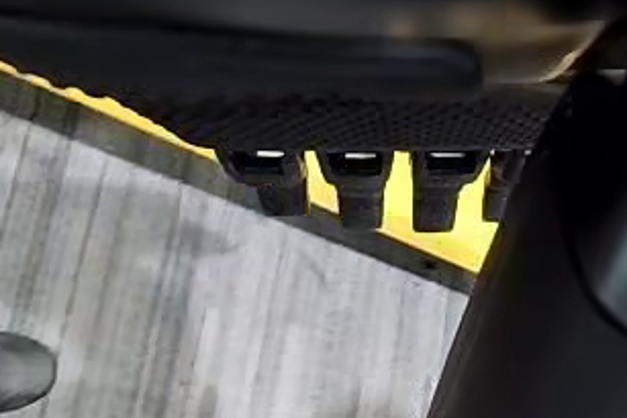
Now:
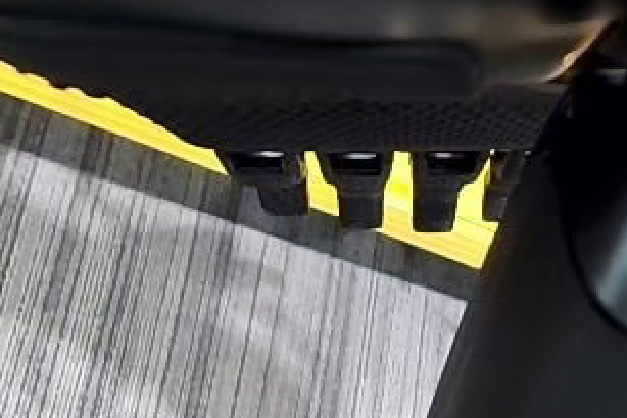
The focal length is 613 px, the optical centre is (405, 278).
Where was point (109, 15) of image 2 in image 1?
on the gripper
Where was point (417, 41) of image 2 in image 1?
on the gripper
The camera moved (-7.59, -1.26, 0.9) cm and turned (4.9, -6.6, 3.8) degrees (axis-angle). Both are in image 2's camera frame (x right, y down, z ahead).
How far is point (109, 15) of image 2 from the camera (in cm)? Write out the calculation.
In image 1: it moves with the camera, so can't triangulate
Estimated depth ≈ 5.1 cm
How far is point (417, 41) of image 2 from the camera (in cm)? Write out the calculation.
In image 1: it moves with the camera, so can't triangulate
Estimated depth ≈ 5.4 cm
